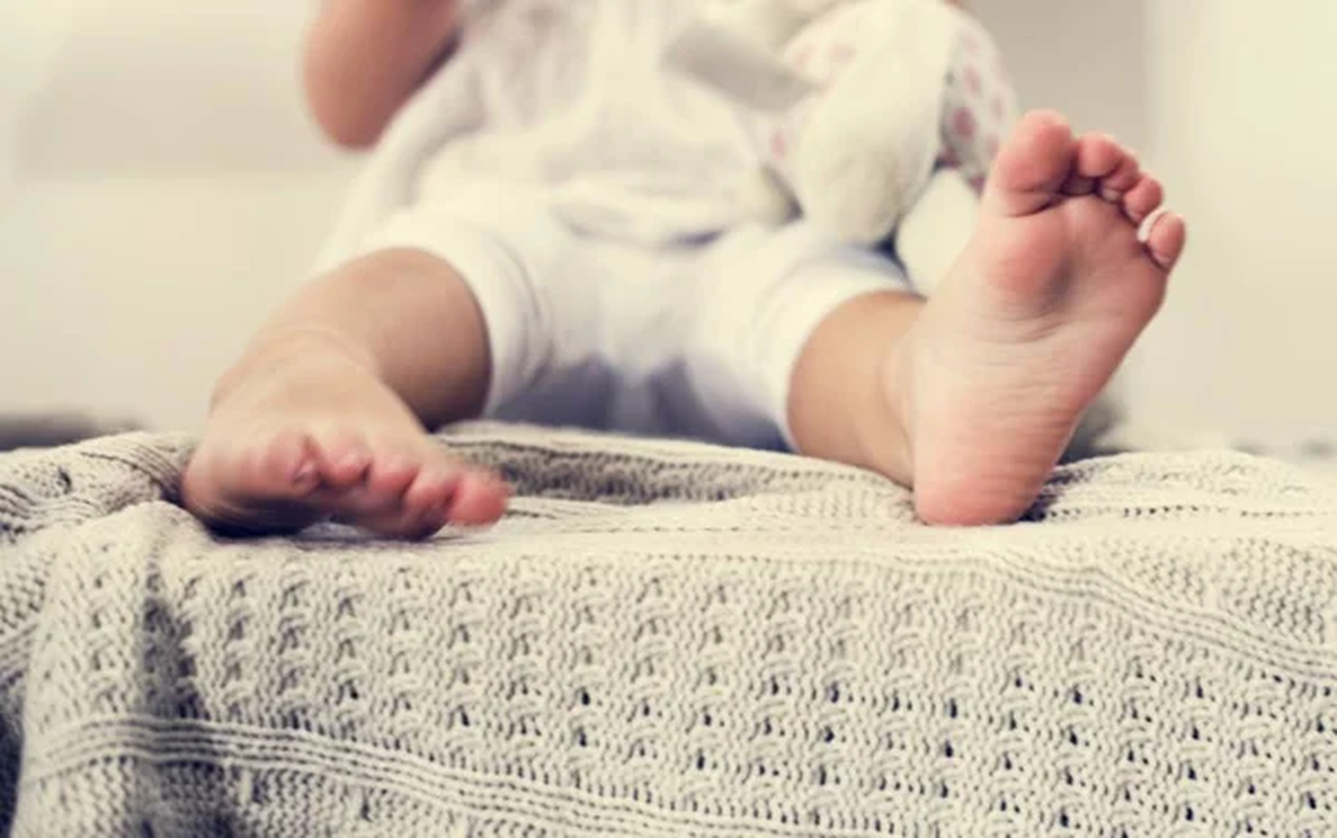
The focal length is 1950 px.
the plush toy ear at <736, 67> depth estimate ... 0.759 m
